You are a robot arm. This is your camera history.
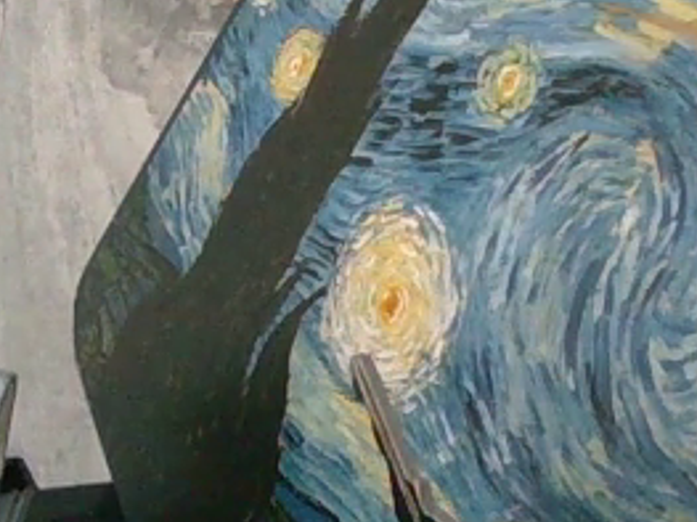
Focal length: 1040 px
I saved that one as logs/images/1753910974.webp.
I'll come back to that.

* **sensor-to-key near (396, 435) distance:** 0.118 m
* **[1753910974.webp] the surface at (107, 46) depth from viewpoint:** 0.366 m
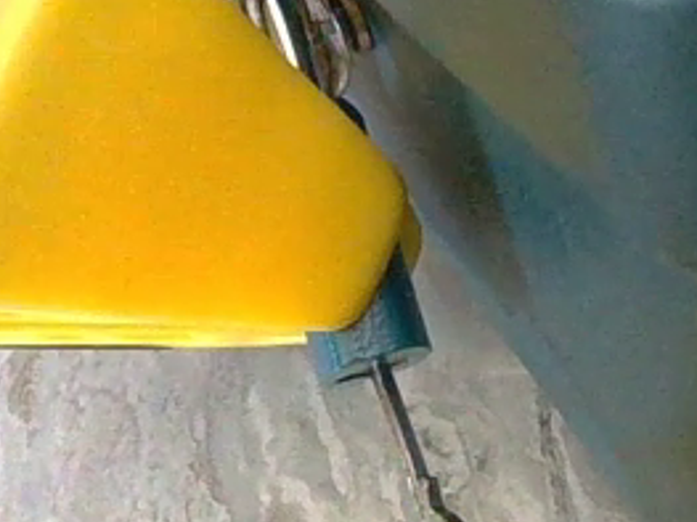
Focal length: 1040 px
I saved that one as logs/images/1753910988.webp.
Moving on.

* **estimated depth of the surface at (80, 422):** 0.204 m
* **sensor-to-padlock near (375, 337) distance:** 0.092 m
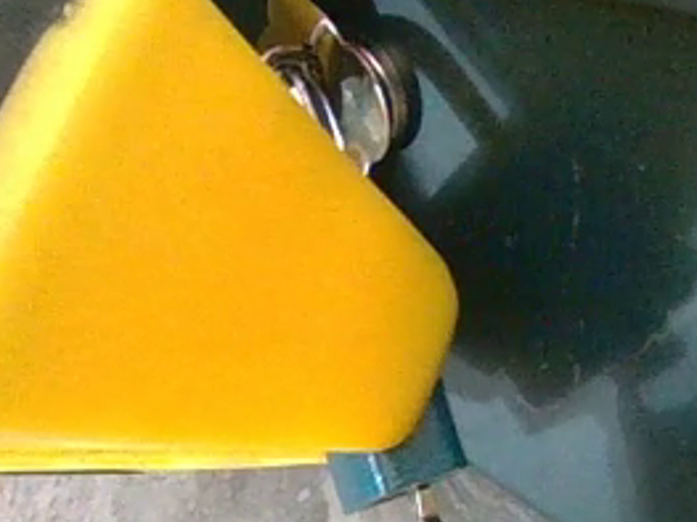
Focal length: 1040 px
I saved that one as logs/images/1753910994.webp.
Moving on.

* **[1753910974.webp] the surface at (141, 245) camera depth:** 0.169 m
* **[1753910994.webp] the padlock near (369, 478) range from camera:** 0.084 m
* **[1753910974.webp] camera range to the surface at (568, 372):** 0.102 m
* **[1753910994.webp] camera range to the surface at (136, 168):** 0.066 m
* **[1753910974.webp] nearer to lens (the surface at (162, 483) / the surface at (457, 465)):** the surface at (457, 465)
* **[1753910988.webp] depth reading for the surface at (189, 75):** 0.078 m
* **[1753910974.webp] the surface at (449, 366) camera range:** 0.113 m
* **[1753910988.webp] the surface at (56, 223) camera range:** 0.076 m
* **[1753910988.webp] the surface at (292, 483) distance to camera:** 0.164 m
